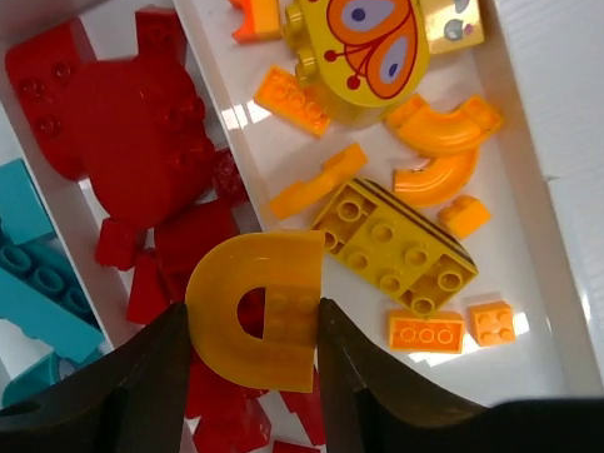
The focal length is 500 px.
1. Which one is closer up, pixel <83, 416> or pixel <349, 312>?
Pixel <83, 416>.
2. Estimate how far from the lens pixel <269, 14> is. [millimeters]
190 millimetres.
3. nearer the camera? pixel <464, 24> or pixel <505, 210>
Pixel <464, 24>.
